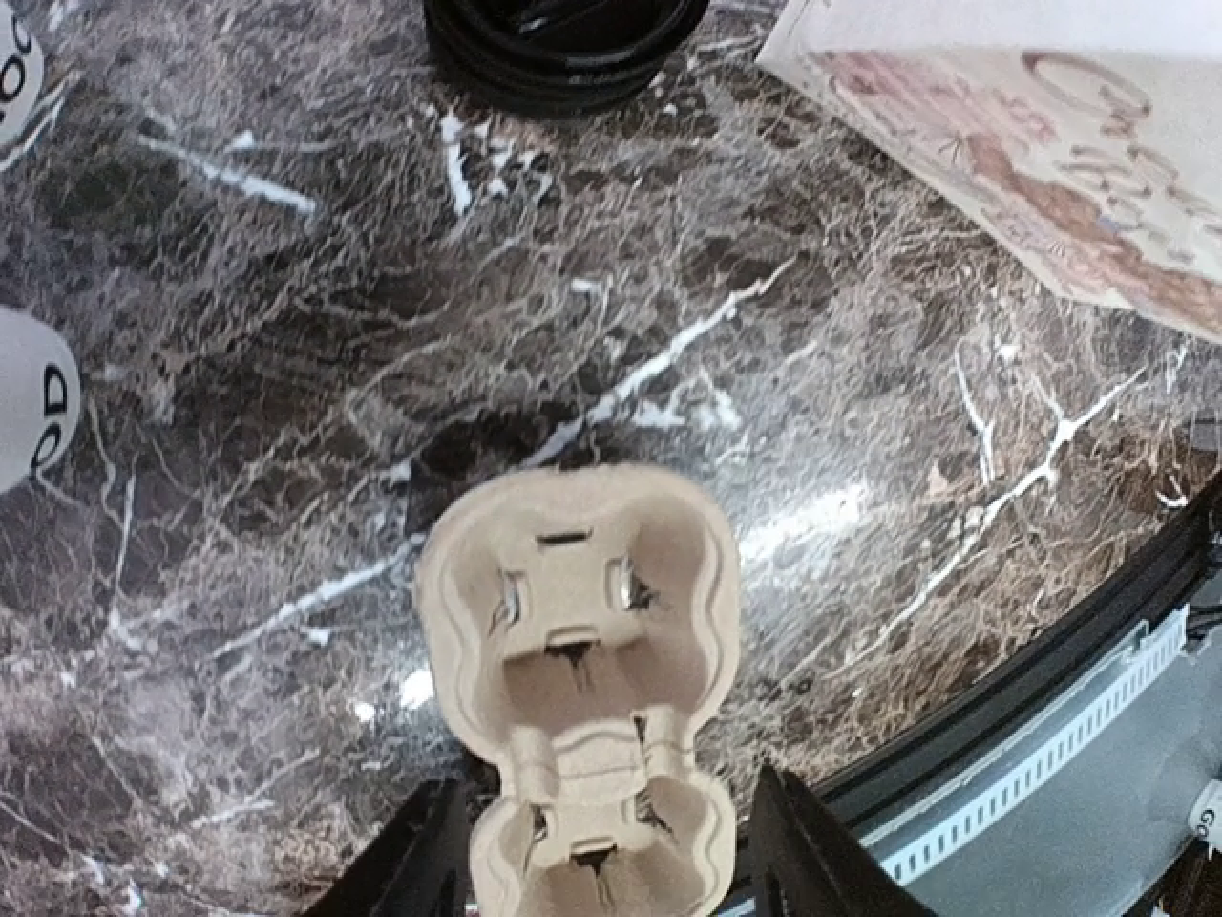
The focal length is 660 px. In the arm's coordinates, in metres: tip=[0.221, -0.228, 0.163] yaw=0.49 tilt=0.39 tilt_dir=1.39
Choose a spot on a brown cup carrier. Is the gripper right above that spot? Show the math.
Brown cup carrier: pixel (579, 597)
Where the gripper would land: (505, 562)
Offset right in the picture ≈ 0.029 m
Offset up in the picture ≈ -0.016 m
Picture right, in the arm's axes = (cos(yaw), sin(yaw)) = (cos(0.49), sin(0.49)) = (0.882, 0.471)
Picture up, in the arm's axes = (-sin(yaw), cos(yaw)) = (-0.471, 0.882)
Move = offset right × picture right + offset up × picture up = 0.029 × (0.882, 0.471) + (-0.016) × (-0.471, 0.882) = (0.033, 0.000) m
New position = tip + move = (0.221, -0.228) + (0.033, 0.000) = (0.254, -0.228) m
Distance to move = √(0.033² + 0.000²) = 0.033 m
Lined up (within 0.02 m)? 0.033 ≥ 0.02, so no
